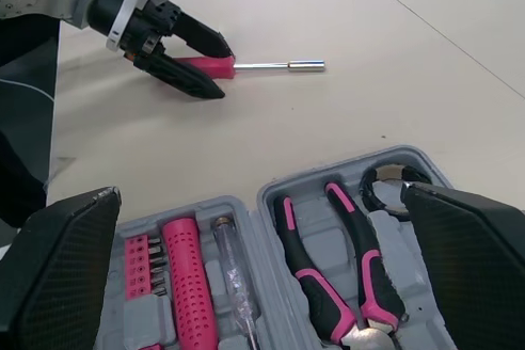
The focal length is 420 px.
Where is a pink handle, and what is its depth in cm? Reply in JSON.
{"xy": [195, 323], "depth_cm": 23.5}
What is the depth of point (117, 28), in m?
0.37
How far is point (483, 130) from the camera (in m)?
0.31
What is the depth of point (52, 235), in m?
0.07
